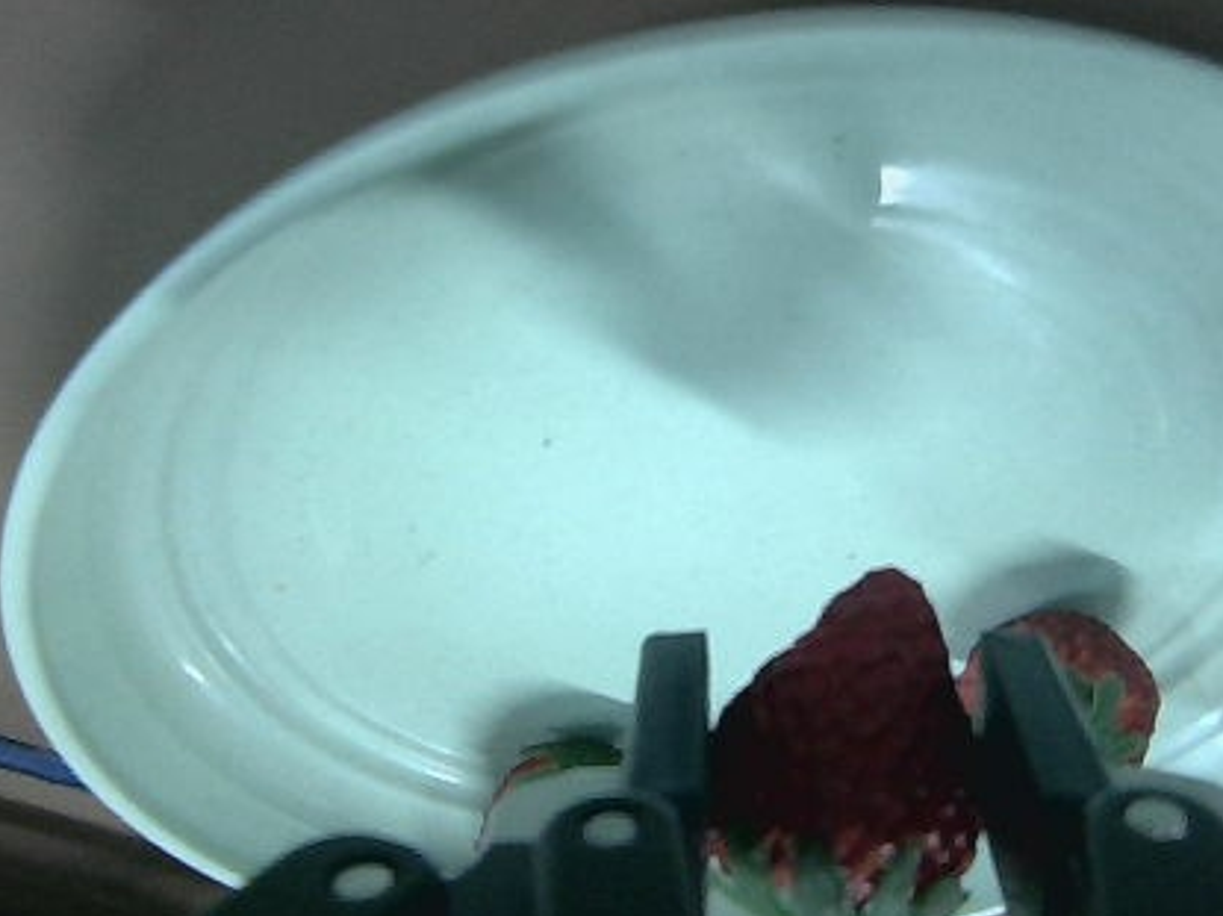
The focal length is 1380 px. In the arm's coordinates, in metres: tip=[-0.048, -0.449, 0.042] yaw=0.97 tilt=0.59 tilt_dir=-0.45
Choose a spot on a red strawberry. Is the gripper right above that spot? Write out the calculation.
Red strawberry: at (841, 817)
Where the gripper would land: (810, 452)
Error right in the picture ≈ -0.004 m
Error up in the picture ≈ 0.017 m (measured in the arm's xy plane; from this camera angle, the point appears below the landing spot)
Picture right, in the arm's axes = (cos(yaw), sin(yaw)) = (cos(0.97), sin(0.97)) = (0.565, 0.825)
Picture up, in the arm's axes = (-sin(yaw), cos(yaw)) = (-0.825, 0.565)
Move = error right * picture right + error up * picture up = -0.004 * (0.565, 0.825) + 0.017 * (-0.825, 0.565) = (-0.016, 0.006) m
Goal = tip + move = (-0.048, -0.449) + (-0.016, 0.006) = (-0.064, -0.443) m
Distance to move = sqrt((-0.016)^2 + 0.006^2) = 0.017 m
Lined up (within 0.02 m)? 0.017 < 0.02, so yes
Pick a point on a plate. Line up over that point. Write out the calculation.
Plate: at (685, 325)
Where the gripper would land: (810, 452)
Error right in the picture ≈ -0.016 m
Error up in the picture ≈ 0.027 m
Picture right, in the arm's axes = (cos(yaw), sin(yaw)) = (cos(0.97), sin(0.97)) = (0.565, 0.825)
Picture up, in the arm's axes = (-sin(yaw), cos(yaw)) = (-0.825, 0.565)
Move = error right * picture right + error up * picture up = -0.016 * (0.565, 0.825) + 0.027 * (-0.825, 0.565) = (-0.031, 0.002) m
Goal = tip + move = (-0.048, -0.449) + (-0.031, 0.002) = (-0.079, -0.447) m
Distance to move = sqrt((-0.031)^2 + 0.002^2) = 0.031 m
Lined up before the move (within 0.02 m)? 0.031 >= 0.02, so no
